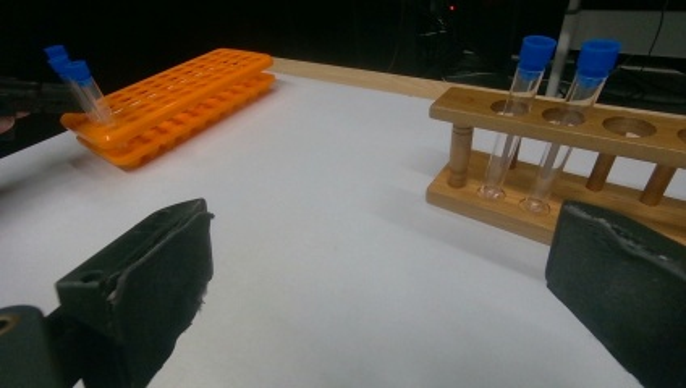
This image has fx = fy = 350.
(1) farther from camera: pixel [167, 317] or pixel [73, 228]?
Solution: pixel [73, 228]
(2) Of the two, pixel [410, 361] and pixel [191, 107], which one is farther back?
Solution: pixel [191, 107]
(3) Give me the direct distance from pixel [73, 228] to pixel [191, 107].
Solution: around 0.189 m
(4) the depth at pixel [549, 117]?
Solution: around 0.210 m
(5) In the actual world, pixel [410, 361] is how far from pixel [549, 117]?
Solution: around 0.164 m
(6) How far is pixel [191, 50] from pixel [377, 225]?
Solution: around 1.251 m
